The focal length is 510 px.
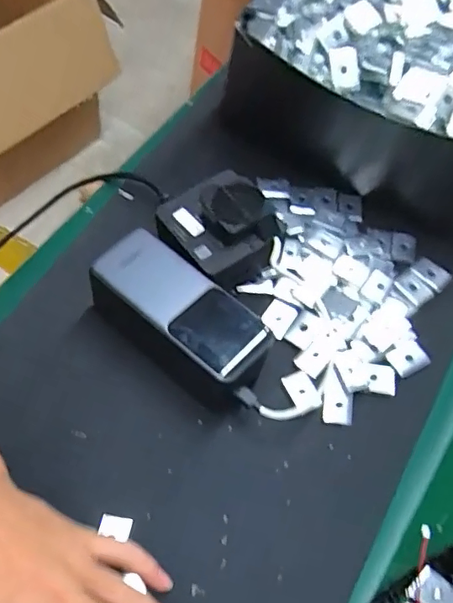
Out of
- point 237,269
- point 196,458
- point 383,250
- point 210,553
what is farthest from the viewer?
point 383,250

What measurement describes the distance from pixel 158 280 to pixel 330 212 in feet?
0.60

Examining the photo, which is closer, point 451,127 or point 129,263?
point 129,263

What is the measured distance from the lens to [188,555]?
29.2 cm

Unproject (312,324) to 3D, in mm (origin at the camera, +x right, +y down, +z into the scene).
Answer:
(62, 22, 398)

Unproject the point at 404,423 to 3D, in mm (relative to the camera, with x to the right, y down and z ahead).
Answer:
(124, 89, 364)

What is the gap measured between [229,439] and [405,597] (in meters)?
0.15

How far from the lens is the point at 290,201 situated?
0.47m

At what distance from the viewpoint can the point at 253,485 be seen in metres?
0.33

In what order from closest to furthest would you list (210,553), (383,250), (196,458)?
(210,553) → (196,458) → (383,250)

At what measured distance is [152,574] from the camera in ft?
0.88

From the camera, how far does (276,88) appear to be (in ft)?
1.54

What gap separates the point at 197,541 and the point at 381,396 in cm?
17.1

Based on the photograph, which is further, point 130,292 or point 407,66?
point 407,66

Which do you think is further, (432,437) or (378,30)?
(378,30)

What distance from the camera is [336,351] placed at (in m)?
0.39

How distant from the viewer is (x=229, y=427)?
13.67 inches

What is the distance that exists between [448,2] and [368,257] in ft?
0.82

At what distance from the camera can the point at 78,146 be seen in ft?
4.69

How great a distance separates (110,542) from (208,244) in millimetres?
223

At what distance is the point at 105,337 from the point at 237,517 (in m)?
0.17

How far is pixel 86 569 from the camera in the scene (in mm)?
245

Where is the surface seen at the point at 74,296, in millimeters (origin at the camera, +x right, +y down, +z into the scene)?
(-118, -1, 391)
